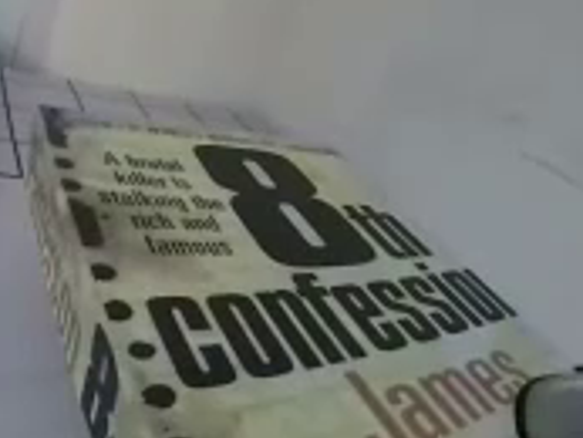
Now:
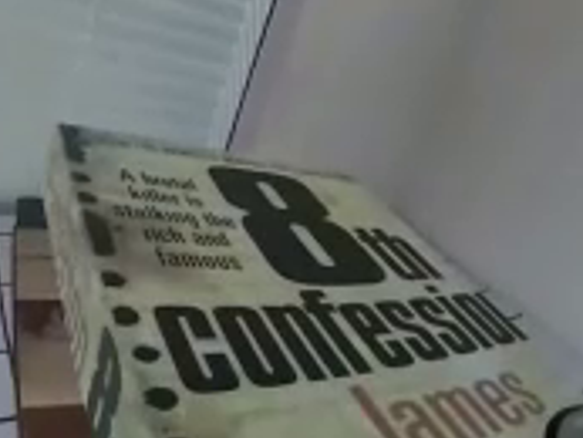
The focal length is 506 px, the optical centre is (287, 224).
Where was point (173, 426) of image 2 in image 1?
on the gripper
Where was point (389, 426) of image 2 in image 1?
moved
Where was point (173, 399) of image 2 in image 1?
on the gripper
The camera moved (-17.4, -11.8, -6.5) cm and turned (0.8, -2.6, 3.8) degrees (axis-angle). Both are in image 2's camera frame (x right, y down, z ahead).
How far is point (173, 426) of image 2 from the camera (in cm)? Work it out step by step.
Match in image 1: it moves with the camera, so can't triangulate
Depth by eye ≈ 9.6 cm
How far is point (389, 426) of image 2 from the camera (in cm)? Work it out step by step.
Match in image 1: it moved, so can't triangulate
Depth by eye ≈ 11.1 cm
